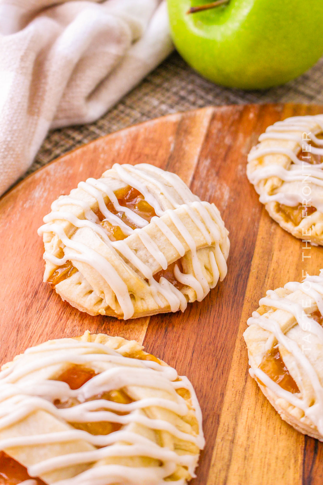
> Please work out how wide the apple pie cookie near (x=134, y=243) is.
7.3 centimeters, roughly.
> Could you estimate how far the apple pie cookie near (x=134, y=243) is from the camera?
The camera is 25.8 centimeters from the apple pie cookie near (x=134, y=243).
